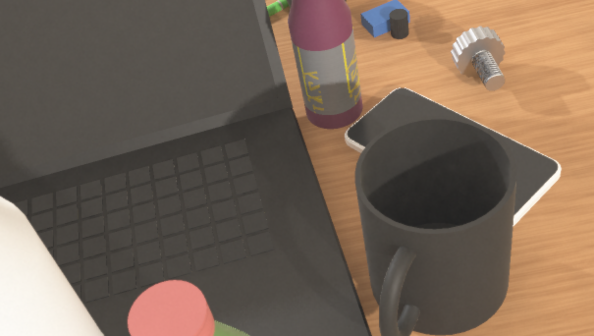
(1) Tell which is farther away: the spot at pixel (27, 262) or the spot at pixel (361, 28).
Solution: spot at pixel (361, 28)
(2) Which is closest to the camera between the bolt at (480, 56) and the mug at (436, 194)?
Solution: mug
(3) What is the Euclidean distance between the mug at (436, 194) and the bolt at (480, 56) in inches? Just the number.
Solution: 5.8
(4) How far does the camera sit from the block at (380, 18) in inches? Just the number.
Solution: 26.3
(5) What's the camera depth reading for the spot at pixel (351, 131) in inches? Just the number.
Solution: 23.1
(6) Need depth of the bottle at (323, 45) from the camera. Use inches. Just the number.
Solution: 21.4
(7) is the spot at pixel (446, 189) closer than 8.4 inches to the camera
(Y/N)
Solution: N.
